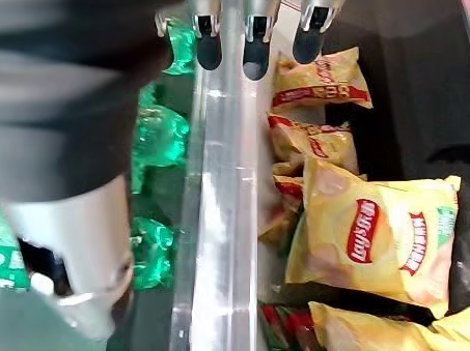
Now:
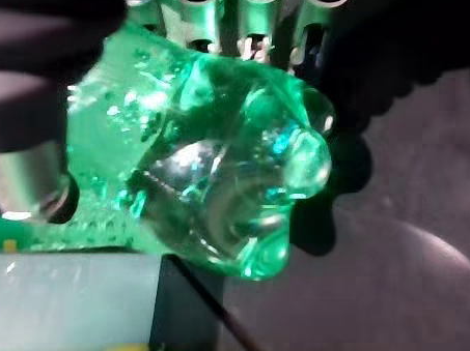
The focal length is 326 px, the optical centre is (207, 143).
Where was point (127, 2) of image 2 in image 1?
on the gripper
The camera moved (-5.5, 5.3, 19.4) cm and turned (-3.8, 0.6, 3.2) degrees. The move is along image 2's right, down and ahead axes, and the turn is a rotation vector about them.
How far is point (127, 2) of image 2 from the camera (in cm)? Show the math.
In image 1: it moves with the camera, so can't triangulate
Depth by eye ≈ 5.9 cm
